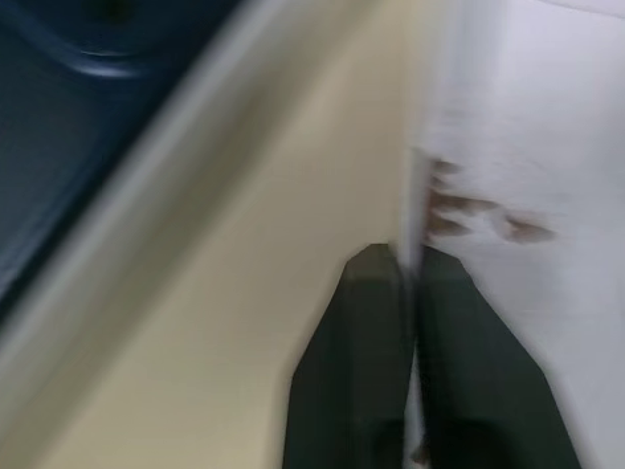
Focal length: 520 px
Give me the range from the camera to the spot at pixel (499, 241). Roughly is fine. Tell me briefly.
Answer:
Roughly 10 cm from the viewpoint.
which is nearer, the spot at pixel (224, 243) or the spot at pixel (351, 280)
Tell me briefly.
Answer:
The spot at pixel (351, 280) is nearer the lens.
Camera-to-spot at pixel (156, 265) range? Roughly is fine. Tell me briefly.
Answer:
Approximately 11 cm.
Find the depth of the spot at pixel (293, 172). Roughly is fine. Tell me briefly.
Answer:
Around 11 cm.
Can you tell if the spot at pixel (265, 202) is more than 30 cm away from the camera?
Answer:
no
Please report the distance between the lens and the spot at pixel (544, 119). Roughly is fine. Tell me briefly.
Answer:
Looks like 11 cm.
